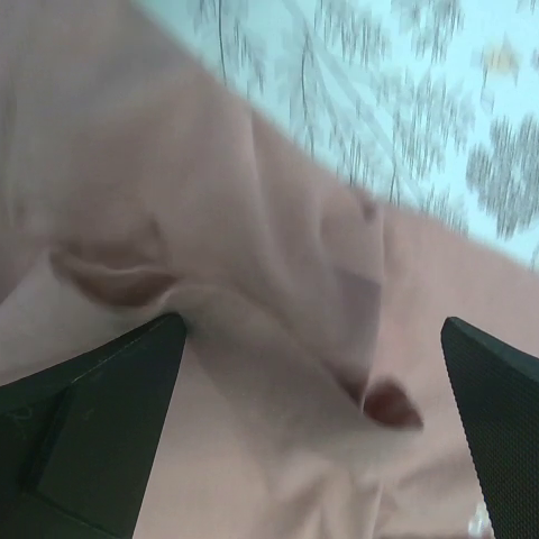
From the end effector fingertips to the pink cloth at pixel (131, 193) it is 3 inches.
